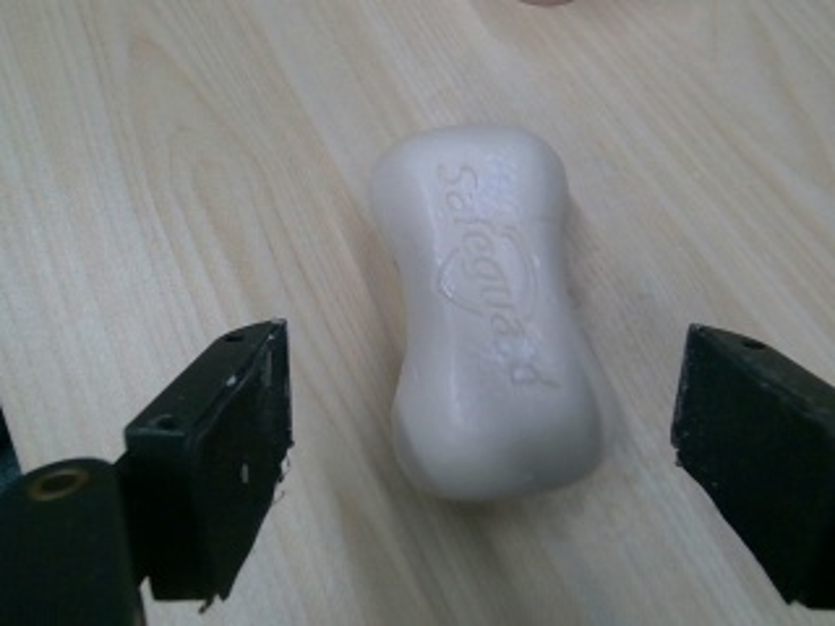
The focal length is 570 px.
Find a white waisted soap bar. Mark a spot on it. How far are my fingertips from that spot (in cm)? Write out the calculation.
Where the fingertips would meet: at (471, 345), depth ≈ 11.2 cm
White waisted soap bar: at (502, 379), depth ≈ 12.2 cm
Ahead = object depth - fingertip depth = 12.2 - 11.2 = 1.0 cm
Right of the fingertips ≈ 0.7 cm
Down from the fingertips ≈ 0.8 cm
Distance = √(ahead² + right² + down²) = √(1.0² + 0.7² + 0.8²) = 1.5 cm
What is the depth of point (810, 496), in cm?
6.9
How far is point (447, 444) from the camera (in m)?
0.122
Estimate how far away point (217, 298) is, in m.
0.157
